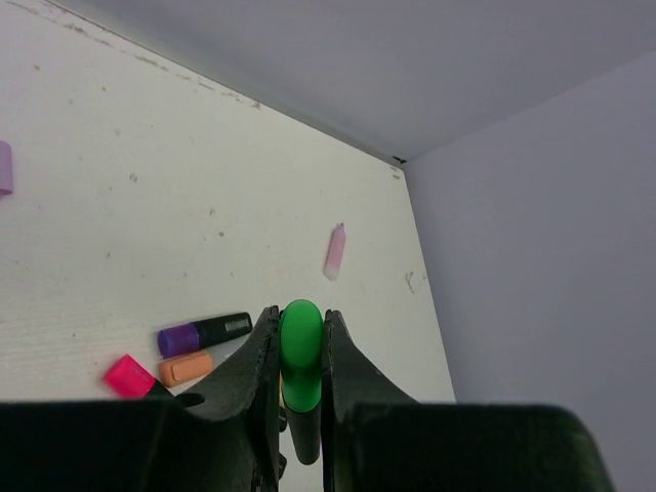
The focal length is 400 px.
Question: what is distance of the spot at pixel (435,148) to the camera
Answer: Around 91.1 centimeters.

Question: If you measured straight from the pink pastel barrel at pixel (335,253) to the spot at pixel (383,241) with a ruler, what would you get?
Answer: I'd say 17.2 centimeters.

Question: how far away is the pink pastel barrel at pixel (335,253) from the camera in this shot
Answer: Depth: 60.3 centimeters.

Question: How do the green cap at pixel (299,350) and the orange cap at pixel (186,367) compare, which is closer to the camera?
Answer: Looks like the green cap.

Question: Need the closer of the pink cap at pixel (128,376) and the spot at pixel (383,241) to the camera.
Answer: The closer one is the pink cap at pixel (128,376).

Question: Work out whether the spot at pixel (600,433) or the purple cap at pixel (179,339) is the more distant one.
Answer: That would be the spot at pixel (600,433).

